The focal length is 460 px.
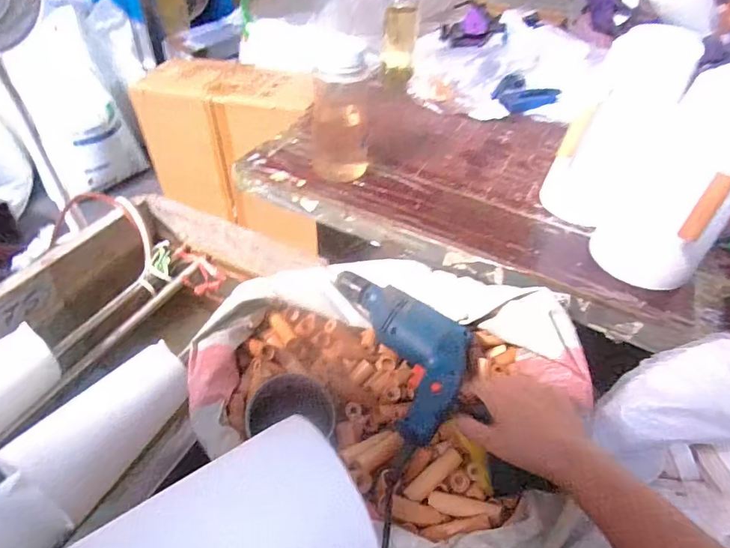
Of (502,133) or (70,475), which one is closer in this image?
(70,475)

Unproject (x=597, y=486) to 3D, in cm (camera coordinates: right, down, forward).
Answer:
(18.5, 17.0, 36.8)

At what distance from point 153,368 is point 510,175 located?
0.65 m

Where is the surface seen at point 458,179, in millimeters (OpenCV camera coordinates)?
(154, -154, 792)

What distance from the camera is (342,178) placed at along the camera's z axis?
0.78 m

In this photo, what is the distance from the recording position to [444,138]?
908 mm

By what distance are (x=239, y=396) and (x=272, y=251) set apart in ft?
1.19

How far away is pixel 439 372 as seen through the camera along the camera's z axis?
1.877 ft

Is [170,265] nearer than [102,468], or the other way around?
[102,468]

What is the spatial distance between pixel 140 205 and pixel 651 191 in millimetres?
838

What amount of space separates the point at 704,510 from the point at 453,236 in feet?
1.53

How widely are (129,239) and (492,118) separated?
0.76 meters

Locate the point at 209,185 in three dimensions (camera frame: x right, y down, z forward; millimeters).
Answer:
(-388, -216, 1152)

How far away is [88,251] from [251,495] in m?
0.70

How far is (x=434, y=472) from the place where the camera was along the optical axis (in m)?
0.52

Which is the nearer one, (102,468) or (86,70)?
(102,468)

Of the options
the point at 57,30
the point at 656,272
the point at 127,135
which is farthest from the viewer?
the point at 127,135

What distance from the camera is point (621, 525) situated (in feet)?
1.15

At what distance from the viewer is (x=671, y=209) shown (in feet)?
1.96

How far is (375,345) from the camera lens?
635 mm

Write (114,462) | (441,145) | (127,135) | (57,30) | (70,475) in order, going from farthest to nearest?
(127,135) → (57,30) → (441,145) → (114,462) → (70,475)

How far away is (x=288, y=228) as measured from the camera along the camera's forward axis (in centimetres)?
115.9

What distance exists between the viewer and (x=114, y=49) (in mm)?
1564
